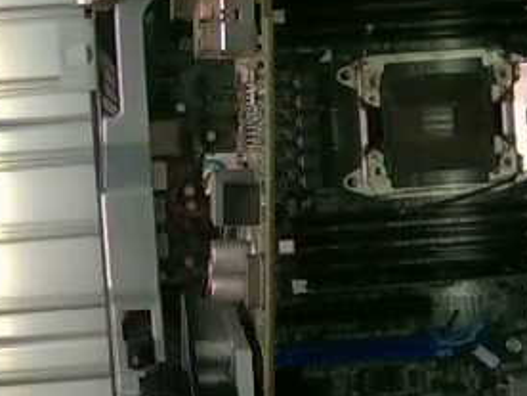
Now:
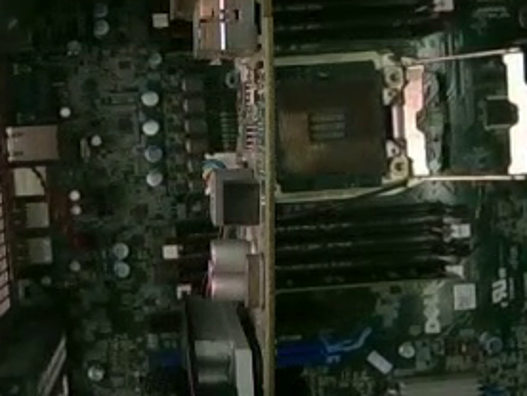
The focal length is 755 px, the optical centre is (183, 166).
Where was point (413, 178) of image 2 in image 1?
[522, 174]
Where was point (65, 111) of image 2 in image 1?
[181, 107]
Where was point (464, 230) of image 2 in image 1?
out of view
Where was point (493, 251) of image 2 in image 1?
out of view
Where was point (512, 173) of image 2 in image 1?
out of view
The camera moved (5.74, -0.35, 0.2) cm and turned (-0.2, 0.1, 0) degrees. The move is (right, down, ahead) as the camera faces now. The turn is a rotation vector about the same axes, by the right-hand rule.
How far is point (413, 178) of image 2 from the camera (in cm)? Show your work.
In image 1: (522, 174)
Lens distortion: small
Corrected for the turn = (522, 174) rotated by (0.2, -0.1, 0) degrees = (520, 171)
Shift in x = 520 - 413 = 107 px
Pixels from centre = 520 - 183 = 337 px
Depth = (focal length · move right - pixels from centre · move ahead) / shift = (755 · 5.74 - 337 · 0.2) / 107 = (4333.7 - 67.4) / 107 = 4266.3 / 107 = 39.9 cm
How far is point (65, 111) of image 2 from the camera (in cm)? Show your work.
In image 1: (181, 107)
Lens distortion: small
Corrected for the turn = (181, 107) rotated by (0.2, -0.1, 0) degrees = (180, 104)
Shift in x = 180 - 65 = 115 px
Pixels from centre = 180 - 183 = -3 px
Depth = (focal length · move right - pixels from centre · move ahead) / shift = (755 · 5.74 - (-3) · 0.2) / 115 = (4333.7 - (-0.6)) / 115 = 4334.3 / 115 = 37.7 cm
